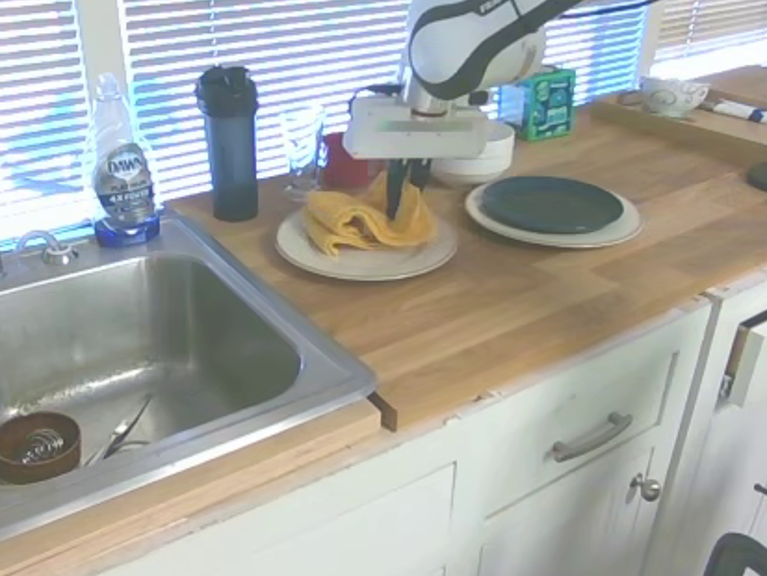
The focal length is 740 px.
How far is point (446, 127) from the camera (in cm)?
97.8
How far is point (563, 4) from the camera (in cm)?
69.3
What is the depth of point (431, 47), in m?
0.780
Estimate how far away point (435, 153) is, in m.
0.992
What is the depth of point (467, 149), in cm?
100.1
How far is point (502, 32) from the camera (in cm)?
73.3
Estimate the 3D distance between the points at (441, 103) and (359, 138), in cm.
11.1
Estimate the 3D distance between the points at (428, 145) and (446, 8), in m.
0.239
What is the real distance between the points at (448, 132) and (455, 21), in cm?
23.8
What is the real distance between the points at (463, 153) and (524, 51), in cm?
21.2
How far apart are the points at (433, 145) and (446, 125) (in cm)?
3.1
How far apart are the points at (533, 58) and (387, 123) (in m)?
0.199
